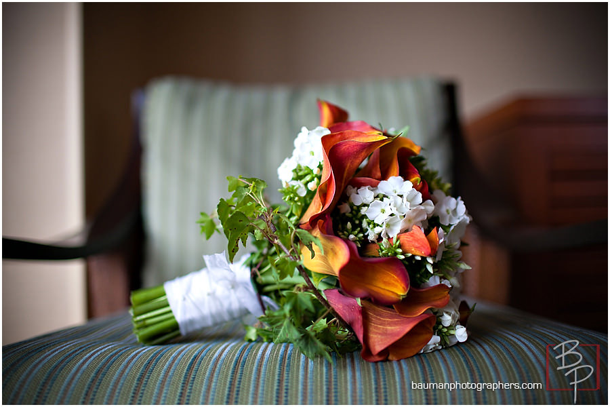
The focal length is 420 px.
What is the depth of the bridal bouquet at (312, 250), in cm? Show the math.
Edges: (130, 309), (471, 309)
True size ≈ 31.4 cm
Size in pixels = 471 − 130 = 341 px
Depth = focal length × true size / size in pixels = 420 × 31.4 / 341 = 38.7 cm
